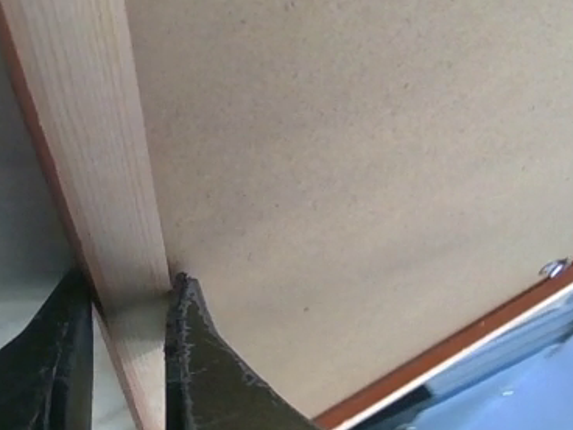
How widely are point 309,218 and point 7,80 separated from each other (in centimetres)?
9.4

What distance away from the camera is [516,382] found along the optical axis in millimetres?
615

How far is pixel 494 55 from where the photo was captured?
15.9cm

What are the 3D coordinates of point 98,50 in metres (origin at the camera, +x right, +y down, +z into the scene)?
(-0.025, -0.022, 0.086)

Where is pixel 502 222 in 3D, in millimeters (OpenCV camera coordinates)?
(73, 2, 248)

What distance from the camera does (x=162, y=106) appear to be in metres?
0.109

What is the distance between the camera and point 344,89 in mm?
135

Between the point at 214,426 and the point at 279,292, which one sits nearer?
the point at 214,426

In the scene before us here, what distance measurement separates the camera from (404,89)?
0.148 m

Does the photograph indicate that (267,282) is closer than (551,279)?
Yes

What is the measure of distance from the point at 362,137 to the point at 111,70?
0.076 metres

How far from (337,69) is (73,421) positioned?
0.261 ft

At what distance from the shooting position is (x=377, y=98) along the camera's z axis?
0.145 m

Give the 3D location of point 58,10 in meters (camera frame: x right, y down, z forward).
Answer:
(-0.028, -0.025, 0.077)

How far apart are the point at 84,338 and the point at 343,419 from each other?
0.752 feet

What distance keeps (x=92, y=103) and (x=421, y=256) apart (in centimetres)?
15.8

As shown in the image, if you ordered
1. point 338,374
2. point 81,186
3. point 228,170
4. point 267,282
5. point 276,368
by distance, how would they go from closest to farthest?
point 81,186
point 228,170
point 267,282
point 276,368
point 338,374

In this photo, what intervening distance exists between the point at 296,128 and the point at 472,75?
0.159ft

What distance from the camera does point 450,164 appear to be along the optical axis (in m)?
0.189

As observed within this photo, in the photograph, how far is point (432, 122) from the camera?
16.6 centimetres

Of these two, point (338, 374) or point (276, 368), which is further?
point (338, 374)

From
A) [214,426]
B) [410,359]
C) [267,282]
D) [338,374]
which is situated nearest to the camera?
[214,426]

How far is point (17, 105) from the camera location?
0.094m
